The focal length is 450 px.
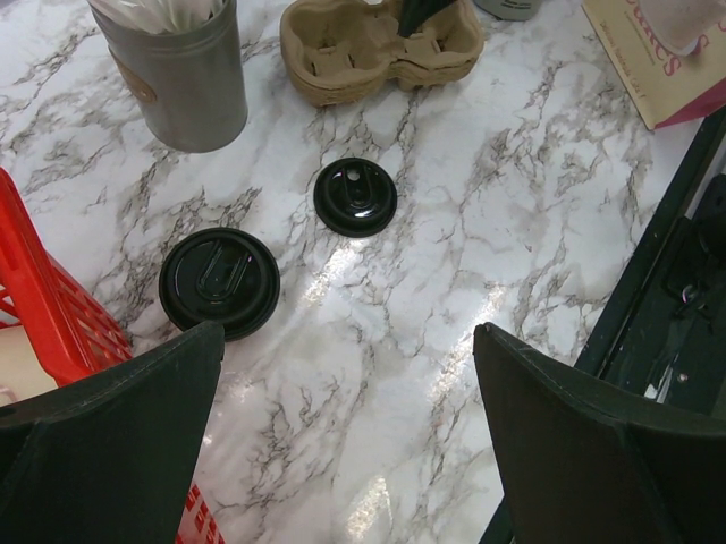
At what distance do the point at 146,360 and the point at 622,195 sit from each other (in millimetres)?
588

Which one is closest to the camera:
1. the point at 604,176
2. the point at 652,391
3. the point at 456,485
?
the point at 456,485

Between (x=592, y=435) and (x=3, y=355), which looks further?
(x=3, y=355)

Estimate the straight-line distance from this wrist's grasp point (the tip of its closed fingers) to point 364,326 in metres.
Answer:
0.296

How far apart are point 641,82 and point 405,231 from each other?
392 mm

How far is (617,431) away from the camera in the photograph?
0.216ft

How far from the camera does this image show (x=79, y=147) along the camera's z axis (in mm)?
438

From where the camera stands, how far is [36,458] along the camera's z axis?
0.214 feet

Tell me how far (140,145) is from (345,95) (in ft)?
0.708

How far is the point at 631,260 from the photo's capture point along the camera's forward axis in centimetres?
52.7

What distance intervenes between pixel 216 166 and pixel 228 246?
165 mm

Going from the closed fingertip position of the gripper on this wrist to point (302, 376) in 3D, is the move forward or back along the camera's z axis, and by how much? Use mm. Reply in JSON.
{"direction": "forward", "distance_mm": 270}

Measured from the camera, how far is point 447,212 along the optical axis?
1.624 ft

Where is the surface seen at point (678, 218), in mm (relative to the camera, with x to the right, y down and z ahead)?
(396, -75, 556)

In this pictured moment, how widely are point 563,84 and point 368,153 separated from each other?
0.958 ft

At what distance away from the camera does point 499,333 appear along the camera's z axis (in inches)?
5.14

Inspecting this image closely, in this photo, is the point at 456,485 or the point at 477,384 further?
the point at 477,384

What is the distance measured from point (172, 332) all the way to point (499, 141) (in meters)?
0.421

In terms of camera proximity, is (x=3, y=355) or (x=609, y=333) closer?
(x=3, y=355)

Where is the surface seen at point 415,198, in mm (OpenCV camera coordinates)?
(55, -87, 492)

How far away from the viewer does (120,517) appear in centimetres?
8.8

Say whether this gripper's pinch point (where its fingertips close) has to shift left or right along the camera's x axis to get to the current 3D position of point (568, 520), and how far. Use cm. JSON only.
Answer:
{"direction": "right", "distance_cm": 4.4}

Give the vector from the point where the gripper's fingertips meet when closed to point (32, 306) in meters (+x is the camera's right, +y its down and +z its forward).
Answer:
(-0.124, -0.007, 0.023)

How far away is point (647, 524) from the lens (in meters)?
0.063

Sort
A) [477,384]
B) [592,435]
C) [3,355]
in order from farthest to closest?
[477,384]
[3,355]
[592,435]

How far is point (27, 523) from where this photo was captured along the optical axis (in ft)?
0.217

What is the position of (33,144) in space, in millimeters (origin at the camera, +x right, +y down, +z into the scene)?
(-326, -130, 430)
